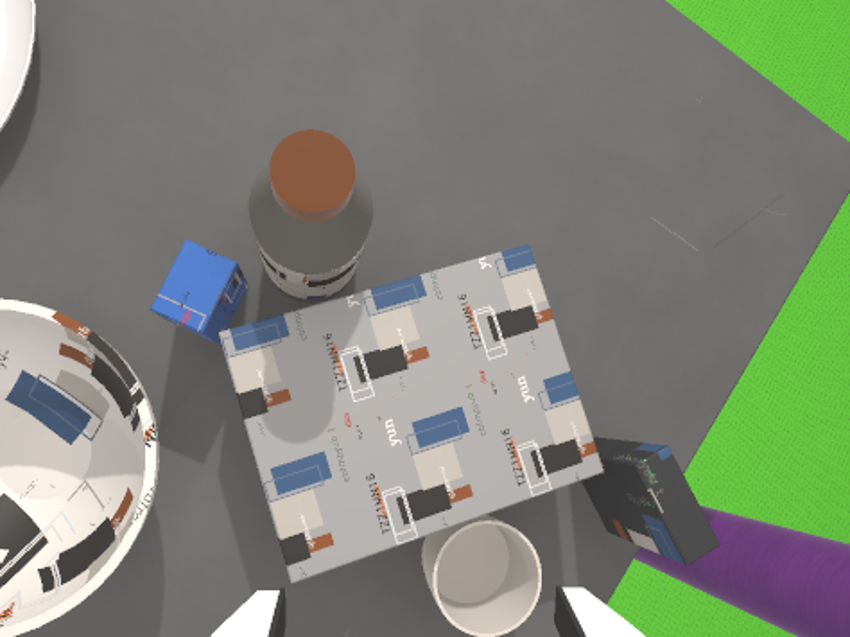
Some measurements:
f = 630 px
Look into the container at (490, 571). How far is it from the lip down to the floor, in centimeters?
4 cm

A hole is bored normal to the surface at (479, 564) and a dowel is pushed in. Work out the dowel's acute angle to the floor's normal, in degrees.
0 degrees

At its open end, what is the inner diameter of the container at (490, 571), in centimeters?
5 cm

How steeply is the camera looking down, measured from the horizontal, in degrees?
77 degrees

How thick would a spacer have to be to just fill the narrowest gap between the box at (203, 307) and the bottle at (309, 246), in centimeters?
1 cm

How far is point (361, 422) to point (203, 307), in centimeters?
9 cm

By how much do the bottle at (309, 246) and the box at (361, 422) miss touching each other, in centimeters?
1 cm

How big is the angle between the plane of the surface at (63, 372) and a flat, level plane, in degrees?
46 degrees

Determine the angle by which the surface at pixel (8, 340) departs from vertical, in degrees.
32 degrees

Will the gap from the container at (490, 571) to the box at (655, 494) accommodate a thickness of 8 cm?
No

